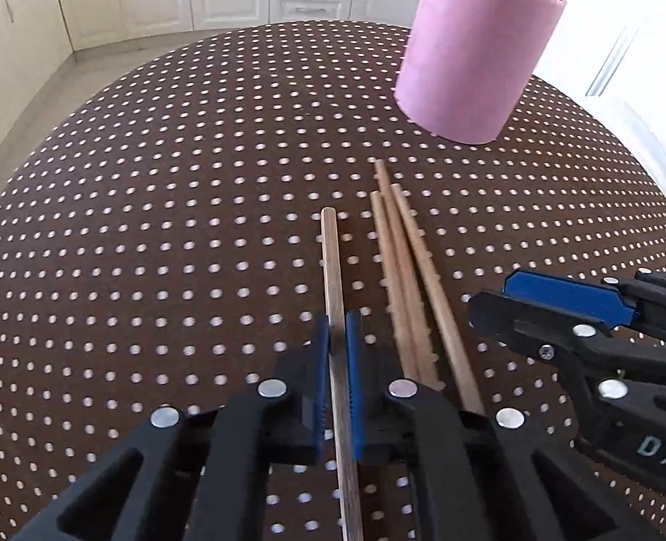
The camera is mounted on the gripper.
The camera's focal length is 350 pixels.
does the surface at (505, 187) sit closer to the lens than the surface at (476, 452) does
True or false? false
Length of the straight line joining the surface at (631, 231) and the surface at (306, 339), in inches? A rough figure will do. Reply in plain English. The real-world distance between the surface at (631, 231) and the surface at (306, 339) is approximately 9 inches.
Is the surface at (165, 113) more remote from the camera than the surface at (399, 508)? True or false? true
Between the surface at (306, 339) and the surface at (320, 164), which is nearer the lens? Reply in plain English. Of the surface at (320, 164) and the surface at (306, 339), nearest the camera position is the surface at (306, 339).
For the log: distance between the surface at (476, 452) and the surface at (320, 164), in inches? A rough figure will do. Reply in plain English. The distance separating the surface at (476, 452) and the surface at (320, 164) is roughly 6 inches.
